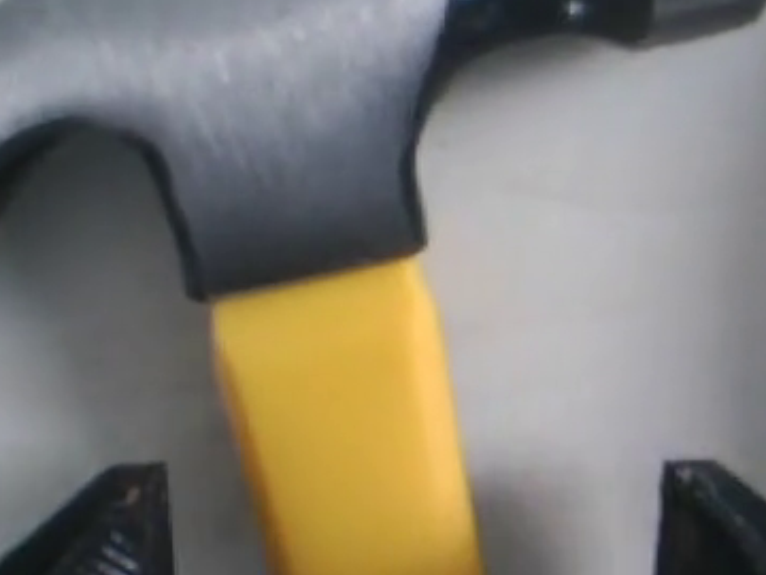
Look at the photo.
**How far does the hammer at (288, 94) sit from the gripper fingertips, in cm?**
5.3 cm.

